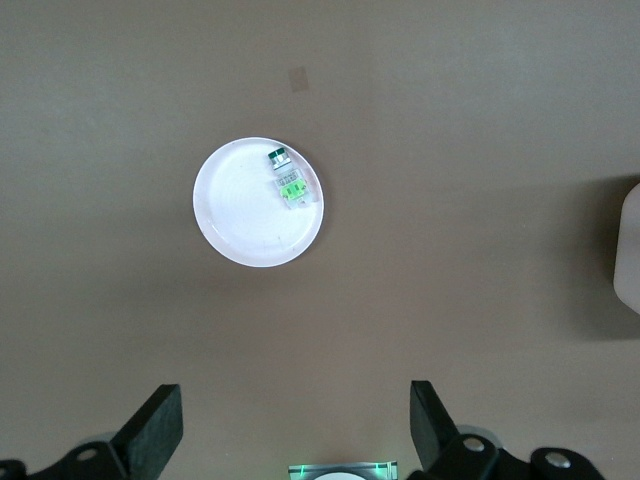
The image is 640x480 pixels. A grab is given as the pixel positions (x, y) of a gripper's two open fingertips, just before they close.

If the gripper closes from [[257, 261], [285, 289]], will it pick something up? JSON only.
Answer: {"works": false, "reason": "finger_hits_object"}

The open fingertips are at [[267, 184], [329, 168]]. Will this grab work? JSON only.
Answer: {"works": true}

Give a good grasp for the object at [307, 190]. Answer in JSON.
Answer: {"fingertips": [[291, 238], [307, 255]]}

